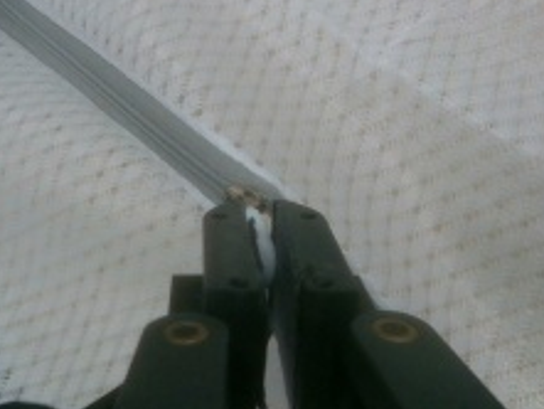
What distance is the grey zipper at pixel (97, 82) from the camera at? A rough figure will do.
Estimated at 18 cm.
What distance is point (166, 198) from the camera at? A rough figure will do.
Estimated at 16 cm.
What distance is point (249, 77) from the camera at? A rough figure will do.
Estimated at 17 cm.
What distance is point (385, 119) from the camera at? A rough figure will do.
Estimated at 16 cm.
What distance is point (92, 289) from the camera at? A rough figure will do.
Estimated at 16 cm.
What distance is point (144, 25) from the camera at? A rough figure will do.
Estimated at 18 cm.
